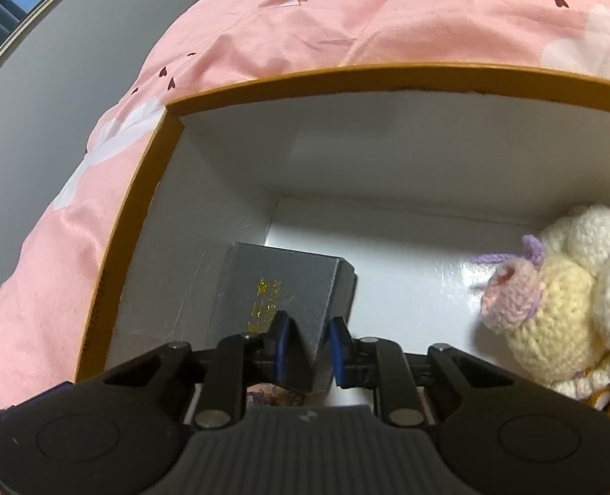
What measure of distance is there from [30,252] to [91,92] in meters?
1.143

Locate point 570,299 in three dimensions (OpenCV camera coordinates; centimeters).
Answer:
(9.0, 1.8, 8.4)

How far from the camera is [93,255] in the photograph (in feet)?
0.597

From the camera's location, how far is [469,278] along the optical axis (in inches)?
5.93

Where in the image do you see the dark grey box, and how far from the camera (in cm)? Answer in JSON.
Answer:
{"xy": [281, 296], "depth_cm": 14.3}

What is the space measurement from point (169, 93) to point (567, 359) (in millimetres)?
320

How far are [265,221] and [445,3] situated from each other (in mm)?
191

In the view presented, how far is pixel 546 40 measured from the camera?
0.413 ft

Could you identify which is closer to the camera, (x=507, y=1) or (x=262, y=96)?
(x=262, y=96)

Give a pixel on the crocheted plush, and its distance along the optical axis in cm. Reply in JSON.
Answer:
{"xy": [576, 318], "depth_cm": 8.0}

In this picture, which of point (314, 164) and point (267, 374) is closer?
point (267, 374)

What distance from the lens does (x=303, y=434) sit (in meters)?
0.050

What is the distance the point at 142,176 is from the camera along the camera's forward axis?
0.421 ft

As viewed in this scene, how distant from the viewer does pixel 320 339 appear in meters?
0.129

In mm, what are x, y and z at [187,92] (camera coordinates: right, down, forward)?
(-103, -134, 251)

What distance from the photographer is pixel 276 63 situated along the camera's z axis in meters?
0.229

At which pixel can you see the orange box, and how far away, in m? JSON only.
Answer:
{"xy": [140, 195], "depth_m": 0.129}

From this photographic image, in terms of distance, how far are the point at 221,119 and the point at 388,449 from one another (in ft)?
0.438

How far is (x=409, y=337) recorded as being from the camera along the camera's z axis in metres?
0.157

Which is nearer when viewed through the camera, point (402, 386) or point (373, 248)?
point (402, 386)
